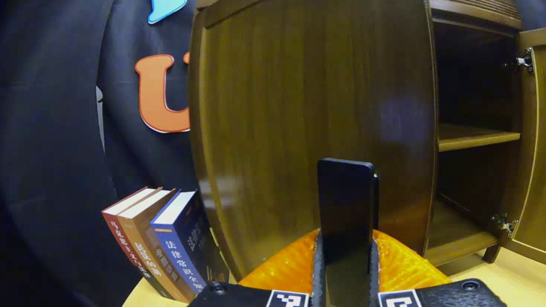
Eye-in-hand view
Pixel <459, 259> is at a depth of 0.424 meters.
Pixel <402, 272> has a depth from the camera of 0.076 meters.
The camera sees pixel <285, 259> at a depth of 0.105 meters.
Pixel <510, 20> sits 0.192 meters from the camera.
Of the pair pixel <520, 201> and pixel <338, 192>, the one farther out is pixel <520, 201>.
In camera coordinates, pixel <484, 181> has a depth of 0.390 meters.
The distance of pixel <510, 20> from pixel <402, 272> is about 0.496 meters.
